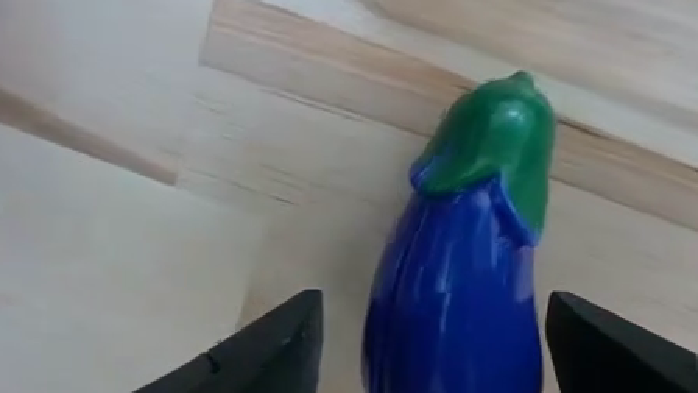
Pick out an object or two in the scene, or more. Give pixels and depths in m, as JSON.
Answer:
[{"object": "eggplant", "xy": [461, 306], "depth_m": 0.083}]

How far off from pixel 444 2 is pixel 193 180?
0.068 m

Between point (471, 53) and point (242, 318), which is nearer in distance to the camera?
point (471, 53)

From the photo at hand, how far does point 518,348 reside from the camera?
8.6 cm

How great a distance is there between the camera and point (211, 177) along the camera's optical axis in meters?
0.120

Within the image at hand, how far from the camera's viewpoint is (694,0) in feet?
0.299

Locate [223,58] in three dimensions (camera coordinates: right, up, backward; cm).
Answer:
(-2.6, 2.9, -11.2)

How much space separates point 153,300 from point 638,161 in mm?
120

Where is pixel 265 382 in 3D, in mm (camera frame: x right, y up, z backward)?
(-11, -25, -69)

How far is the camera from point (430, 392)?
3.35 inches

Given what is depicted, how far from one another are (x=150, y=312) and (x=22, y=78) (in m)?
0.062

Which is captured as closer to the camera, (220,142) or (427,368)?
(427,368)

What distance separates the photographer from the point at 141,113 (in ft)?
0.392

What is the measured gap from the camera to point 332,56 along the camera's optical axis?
108 mm

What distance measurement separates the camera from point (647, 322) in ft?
0.358

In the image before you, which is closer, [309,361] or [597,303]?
[309,361]

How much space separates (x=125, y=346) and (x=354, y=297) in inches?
2.58

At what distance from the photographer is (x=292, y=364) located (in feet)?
0.263
